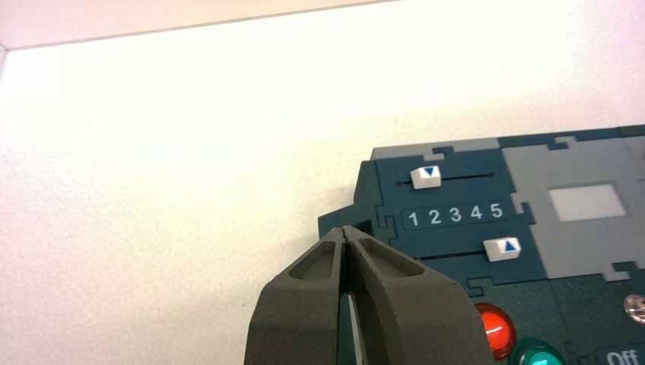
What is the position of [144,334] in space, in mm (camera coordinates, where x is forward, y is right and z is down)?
(276, -150, 128)

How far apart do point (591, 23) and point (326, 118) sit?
378 millimetres

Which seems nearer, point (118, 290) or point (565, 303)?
point (565, 303)

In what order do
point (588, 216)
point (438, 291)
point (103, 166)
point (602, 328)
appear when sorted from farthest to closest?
1. point (103, 166)
2. point (588, 216)
3. point (602, 328)
4. point (438, 291)

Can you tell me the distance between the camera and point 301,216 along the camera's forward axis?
320mm

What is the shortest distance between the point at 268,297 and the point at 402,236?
16.2cm

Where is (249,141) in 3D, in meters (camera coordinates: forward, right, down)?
(0.356, -0.078, -0.046)

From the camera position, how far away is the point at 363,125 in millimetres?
364

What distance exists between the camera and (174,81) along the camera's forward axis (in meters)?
0.392

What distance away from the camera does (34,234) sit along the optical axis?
0.315 metres

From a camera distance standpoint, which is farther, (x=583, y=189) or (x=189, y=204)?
(x=189, y=204)

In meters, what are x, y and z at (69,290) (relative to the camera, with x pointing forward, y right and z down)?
(0.293, -0.226, 0.097)

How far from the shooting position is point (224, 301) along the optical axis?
0.288m

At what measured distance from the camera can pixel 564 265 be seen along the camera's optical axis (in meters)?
0.217

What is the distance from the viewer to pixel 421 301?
0.247ft

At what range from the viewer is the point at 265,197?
0.329 metres

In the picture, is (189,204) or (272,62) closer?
(189,204)

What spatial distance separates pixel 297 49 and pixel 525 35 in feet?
0.966

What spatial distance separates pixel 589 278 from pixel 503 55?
297mm

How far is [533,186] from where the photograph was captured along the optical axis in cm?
24.1

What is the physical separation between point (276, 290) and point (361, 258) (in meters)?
0.032

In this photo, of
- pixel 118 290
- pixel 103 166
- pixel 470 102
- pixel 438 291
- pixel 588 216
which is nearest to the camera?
pixel 438 291

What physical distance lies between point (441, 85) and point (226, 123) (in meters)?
0.253
